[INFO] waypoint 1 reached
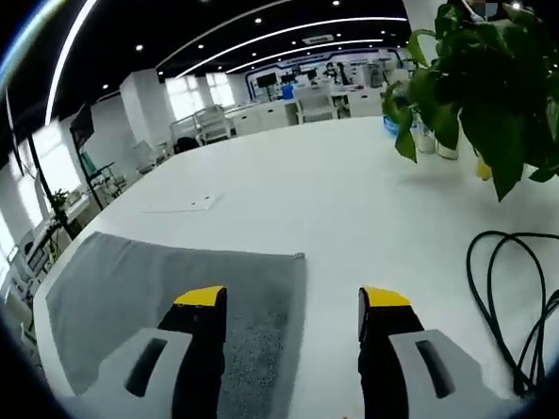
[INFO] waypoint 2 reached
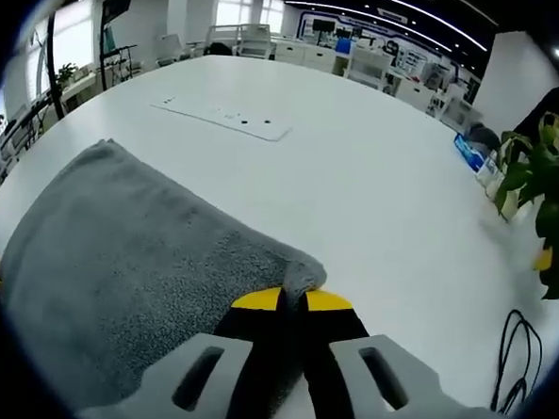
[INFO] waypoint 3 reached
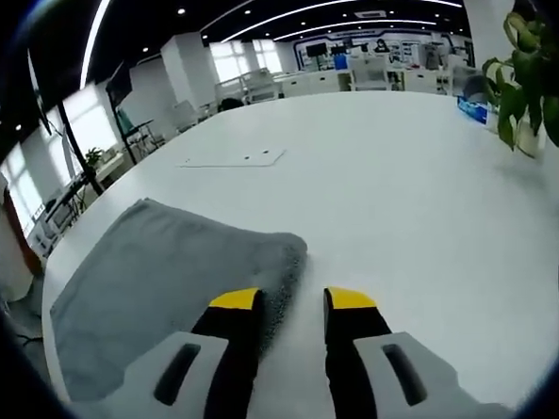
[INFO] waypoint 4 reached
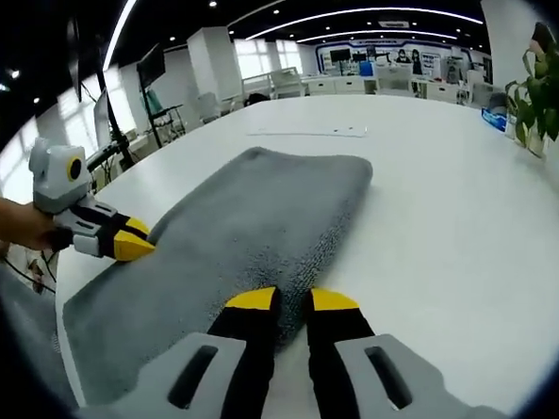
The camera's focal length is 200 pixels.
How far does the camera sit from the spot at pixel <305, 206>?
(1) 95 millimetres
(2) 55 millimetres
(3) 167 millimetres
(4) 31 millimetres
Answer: 3
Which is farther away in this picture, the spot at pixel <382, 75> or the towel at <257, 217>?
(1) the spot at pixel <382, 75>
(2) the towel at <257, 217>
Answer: 1
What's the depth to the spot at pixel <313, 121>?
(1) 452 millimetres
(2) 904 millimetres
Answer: 1
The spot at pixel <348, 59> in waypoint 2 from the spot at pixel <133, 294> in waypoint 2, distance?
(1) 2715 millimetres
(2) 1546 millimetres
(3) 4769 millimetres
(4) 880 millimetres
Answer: 1
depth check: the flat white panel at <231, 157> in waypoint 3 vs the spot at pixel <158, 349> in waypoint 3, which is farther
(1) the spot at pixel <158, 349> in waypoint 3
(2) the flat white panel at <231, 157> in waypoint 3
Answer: 2
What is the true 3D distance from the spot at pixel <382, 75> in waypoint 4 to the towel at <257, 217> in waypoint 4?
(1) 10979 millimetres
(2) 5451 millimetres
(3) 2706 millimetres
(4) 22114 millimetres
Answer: 3
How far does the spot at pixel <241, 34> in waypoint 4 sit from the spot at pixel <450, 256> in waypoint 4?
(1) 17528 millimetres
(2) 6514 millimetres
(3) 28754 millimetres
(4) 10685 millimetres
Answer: 2
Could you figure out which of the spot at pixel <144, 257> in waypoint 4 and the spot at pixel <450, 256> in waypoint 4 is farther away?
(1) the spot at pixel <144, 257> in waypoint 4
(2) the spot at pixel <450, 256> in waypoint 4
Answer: 1
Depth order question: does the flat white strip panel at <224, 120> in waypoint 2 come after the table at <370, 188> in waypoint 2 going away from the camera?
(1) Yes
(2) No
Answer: 1
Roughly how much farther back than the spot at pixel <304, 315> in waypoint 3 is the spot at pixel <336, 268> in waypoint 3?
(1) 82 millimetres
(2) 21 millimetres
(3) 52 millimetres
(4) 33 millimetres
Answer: 2
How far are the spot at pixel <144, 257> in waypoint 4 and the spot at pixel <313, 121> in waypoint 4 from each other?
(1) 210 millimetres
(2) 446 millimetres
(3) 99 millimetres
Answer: 2
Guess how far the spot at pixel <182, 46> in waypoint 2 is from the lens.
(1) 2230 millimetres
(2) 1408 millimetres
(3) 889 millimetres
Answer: 1
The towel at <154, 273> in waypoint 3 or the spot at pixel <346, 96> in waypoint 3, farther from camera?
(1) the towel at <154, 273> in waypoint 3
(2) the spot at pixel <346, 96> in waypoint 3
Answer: 2
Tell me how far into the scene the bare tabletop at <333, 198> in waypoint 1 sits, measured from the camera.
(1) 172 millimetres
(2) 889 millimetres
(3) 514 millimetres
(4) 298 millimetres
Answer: 4
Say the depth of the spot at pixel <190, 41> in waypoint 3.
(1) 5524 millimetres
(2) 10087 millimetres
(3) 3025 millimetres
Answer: 3
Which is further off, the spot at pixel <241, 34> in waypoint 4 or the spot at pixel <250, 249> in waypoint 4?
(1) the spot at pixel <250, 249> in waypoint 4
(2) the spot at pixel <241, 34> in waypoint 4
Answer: 2
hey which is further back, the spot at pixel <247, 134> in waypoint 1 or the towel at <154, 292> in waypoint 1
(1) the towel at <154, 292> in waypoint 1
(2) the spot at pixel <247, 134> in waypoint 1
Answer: 2
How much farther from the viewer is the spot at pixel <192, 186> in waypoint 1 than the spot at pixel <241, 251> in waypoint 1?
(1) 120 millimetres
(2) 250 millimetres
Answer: 2
